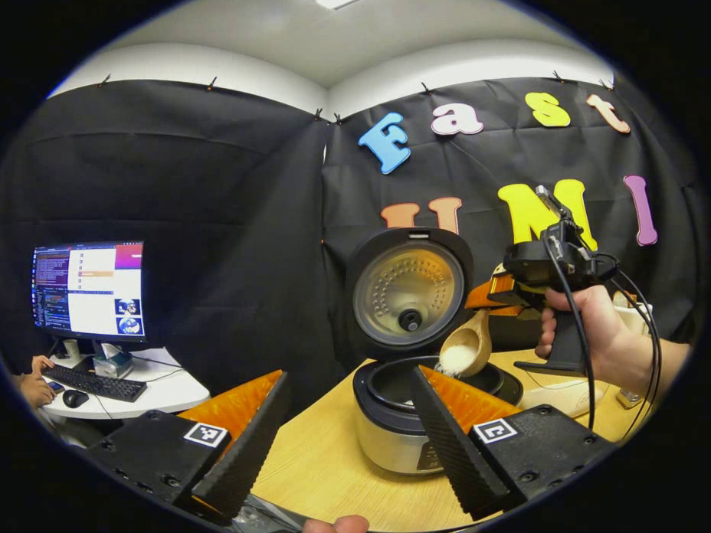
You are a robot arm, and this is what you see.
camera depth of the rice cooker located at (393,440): 20.4 cm
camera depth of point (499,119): 64.1 cm
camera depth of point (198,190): 67.9 cm
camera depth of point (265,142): 84.9 cm
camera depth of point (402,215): 88.4 cm
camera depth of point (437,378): 12.4 cm
